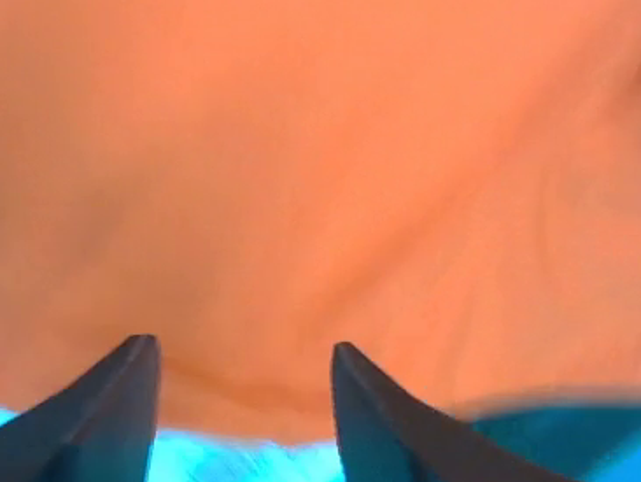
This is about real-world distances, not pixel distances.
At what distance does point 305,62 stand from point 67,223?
90 mm

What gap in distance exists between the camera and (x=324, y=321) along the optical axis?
0.268 metres

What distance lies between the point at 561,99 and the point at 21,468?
0.737 feet

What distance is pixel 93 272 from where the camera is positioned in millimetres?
224

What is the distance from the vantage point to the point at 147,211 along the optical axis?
22.0cm

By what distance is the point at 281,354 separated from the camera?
27.0cm

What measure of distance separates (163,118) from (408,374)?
15.7 cm

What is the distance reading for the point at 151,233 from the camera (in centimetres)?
22.4

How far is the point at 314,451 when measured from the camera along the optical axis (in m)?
0.305

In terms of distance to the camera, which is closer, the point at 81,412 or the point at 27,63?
the point at 81,412

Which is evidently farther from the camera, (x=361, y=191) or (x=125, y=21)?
(x=361, y=191)

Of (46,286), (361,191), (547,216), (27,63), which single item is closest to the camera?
(27,63)

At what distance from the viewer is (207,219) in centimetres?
22.9

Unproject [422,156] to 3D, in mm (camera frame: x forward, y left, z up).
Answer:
(244, -35, 29)

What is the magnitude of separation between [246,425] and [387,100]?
14.4cm

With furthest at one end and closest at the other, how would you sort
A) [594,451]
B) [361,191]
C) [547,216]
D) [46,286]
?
[594,451]
[547,216]
[361,191]
[46,286]

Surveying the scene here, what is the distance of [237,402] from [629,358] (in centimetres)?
18.3

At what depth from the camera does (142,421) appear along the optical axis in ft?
0.408

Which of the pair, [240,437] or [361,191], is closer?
[361,191]

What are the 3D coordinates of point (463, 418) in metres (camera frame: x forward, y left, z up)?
(0.327, -0.066, -0.083)

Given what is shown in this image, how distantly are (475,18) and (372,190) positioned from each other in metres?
0.063

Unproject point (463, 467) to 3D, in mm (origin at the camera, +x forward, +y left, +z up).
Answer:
(81, -16, -26)

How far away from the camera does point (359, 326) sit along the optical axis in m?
0.276
